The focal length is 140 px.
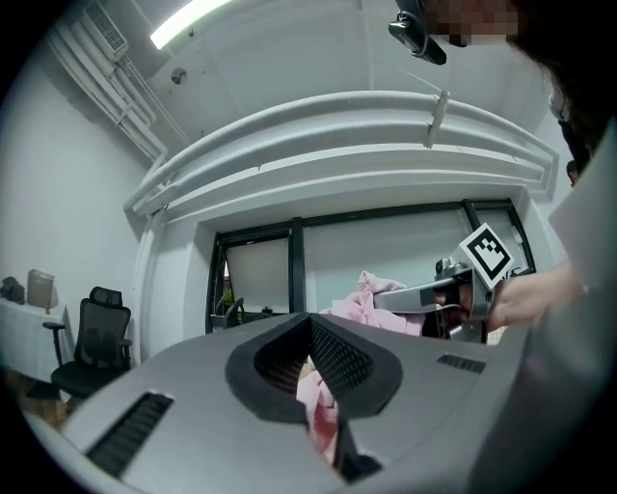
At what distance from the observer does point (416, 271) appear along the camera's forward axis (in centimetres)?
102.8

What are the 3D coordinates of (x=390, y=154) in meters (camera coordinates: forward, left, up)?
(0.908, -0.623, 0.673)

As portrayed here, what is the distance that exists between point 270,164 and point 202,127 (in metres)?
1.68

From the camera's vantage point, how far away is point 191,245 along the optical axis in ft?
3.78

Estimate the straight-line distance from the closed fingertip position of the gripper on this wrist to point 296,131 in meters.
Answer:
1.04

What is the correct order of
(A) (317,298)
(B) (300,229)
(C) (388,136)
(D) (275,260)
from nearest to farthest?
(C) (388,136), (A) (317,298), (B) (300,229), (D) (275,260)

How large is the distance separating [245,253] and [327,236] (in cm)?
87.5

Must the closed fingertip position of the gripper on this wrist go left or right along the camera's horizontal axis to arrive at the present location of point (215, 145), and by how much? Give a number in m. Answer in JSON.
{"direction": "left", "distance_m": 0.607}

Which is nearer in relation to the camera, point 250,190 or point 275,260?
point 250,190

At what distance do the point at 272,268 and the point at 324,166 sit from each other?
3.388 ft

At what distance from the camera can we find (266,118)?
645 mm

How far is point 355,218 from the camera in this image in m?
1.24

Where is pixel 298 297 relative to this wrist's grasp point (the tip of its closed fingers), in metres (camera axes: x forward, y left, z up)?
(0.939, 0.079, -0.345)

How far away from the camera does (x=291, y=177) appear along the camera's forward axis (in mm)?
1105

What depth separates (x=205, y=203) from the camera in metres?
1.28

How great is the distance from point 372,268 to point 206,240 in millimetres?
1593

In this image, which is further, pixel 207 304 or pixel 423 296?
pixel 207 304

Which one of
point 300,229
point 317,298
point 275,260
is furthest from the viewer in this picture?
point 275,260

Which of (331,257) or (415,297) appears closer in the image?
(415,297)

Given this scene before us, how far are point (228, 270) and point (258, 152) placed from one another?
125.0 centimetres

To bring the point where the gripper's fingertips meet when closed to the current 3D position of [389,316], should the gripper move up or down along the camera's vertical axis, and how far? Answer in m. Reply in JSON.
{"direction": "down", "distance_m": 0.035}

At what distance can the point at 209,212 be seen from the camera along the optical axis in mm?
1243

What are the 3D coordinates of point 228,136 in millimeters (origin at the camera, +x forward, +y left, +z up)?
(708, 490, 663)

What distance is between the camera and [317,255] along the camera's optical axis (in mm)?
1253

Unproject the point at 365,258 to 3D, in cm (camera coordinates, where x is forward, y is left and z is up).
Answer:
(115.9, -48.1, -11.5)

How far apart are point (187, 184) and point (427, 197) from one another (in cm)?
208.2

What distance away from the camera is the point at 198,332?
3.371 ft
